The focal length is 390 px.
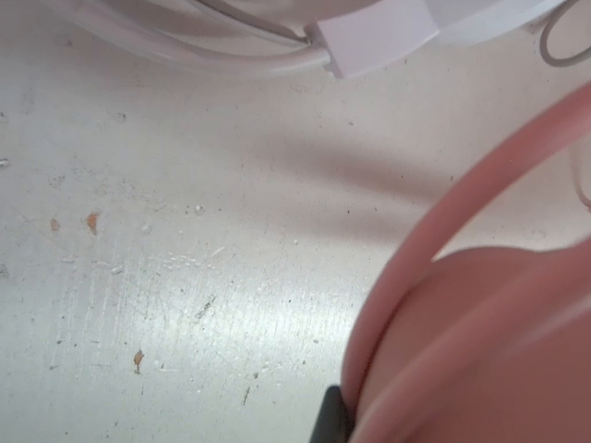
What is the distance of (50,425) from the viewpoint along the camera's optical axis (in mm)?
190

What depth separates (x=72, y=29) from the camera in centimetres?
14.6

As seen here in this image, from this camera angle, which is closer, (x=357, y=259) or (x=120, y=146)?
(x=120, y=146)

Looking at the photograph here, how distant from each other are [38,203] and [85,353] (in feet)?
0.21

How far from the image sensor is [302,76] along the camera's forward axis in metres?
0.17

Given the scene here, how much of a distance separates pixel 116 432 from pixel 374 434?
173 millimetres

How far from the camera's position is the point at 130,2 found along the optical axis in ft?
0.48

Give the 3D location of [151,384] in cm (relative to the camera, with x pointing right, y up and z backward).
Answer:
(-6.5, -7.0, -19.7)

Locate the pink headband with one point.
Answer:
(586, 109)

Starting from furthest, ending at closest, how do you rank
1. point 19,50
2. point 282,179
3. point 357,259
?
1. point 357,259
2. point 282,179
3. point 19,50

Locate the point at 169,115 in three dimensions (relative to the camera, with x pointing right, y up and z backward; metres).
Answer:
(-0.049, 0.041, -0.163)

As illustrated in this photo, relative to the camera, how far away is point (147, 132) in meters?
0.16

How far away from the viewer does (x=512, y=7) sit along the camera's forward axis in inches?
4.11

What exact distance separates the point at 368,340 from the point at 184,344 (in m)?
0.13

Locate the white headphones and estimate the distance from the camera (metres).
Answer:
(394, 27), 0.118 metres

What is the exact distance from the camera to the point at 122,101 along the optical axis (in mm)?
157

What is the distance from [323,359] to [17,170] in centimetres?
16.1

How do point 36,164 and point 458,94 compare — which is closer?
point 36,164

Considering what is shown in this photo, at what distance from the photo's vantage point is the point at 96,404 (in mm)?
192
